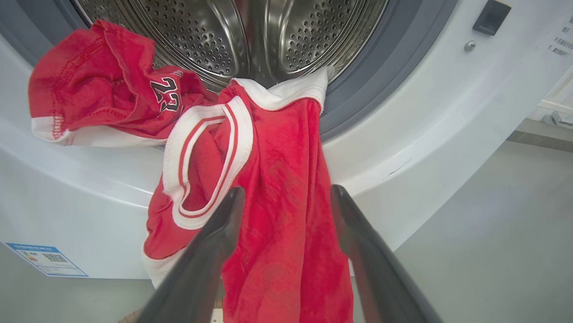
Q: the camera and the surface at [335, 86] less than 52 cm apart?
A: Yes
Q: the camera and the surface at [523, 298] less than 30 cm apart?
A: No
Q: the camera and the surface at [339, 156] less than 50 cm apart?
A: Yes
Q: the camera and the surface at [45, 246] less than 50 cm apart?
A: Yes
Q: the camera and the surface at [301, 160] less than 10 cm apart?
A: No
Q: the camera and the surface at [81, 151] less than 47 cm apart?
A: Yes
